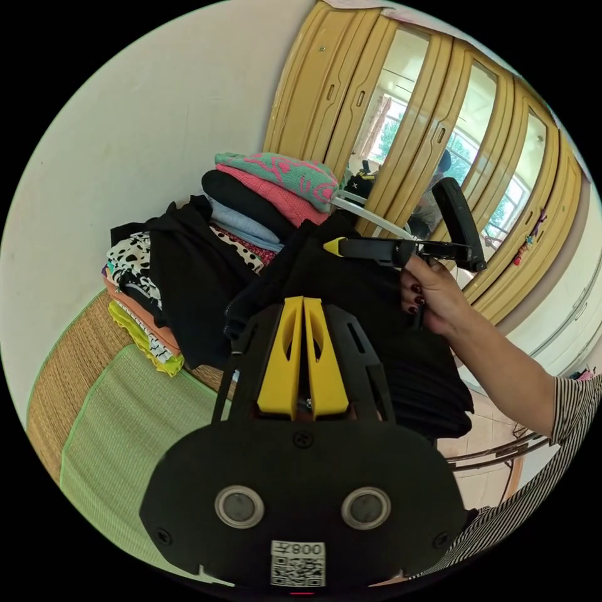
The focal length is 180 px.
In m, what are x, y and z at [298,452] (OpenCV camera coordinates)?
(-0.002, 0.045, 0.043)

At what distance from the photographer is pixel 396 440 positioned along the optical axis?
0.044 metres

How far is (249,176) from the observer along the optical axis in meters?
0.427

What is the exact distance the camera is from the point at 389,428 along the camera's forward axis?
4.8cm

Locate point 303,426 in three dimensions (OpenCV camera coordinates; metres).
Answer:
(0.000, 0.039, 0.051)

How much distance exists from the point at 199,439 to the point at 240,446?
15 mm

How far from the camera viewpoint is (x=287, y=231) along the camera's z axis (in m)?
0.481

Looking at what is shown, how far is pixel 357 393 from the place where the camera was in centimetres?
6.6

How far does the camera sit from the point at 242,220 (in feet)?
1.564

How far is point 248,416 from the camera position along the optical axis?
0.191ft

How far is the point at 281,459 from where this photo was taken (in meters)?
0.042

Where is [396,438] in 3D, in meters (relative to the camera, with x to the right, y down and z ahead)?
(0.031, 0.044, 0.044)

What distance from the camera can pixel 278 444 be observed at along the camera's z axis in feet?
0.149
